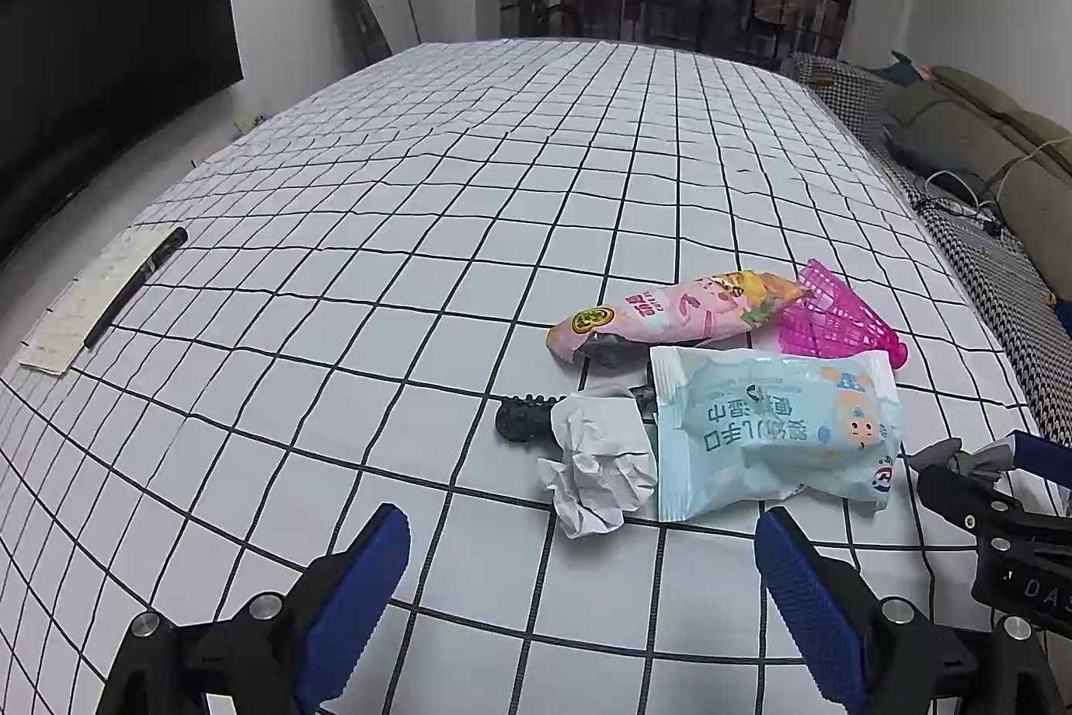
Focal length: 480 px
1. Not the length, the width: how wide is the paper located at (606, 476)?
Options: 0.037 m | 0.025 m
0.037 m
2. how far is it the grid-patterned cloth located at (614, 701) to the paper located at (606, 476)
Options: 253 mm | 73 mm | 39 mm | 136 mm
73 mm
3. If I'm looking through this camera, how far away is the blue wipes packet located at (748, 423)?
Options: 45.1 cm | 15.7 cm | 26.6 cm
15.7 cm
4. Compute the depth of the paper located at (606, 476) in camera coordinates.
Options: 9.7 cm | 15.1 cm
15.1 cm
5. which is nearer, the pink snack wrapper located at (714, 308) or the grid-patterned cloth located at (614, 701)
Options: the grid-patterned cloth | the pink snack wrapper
the grid-patterned cloth
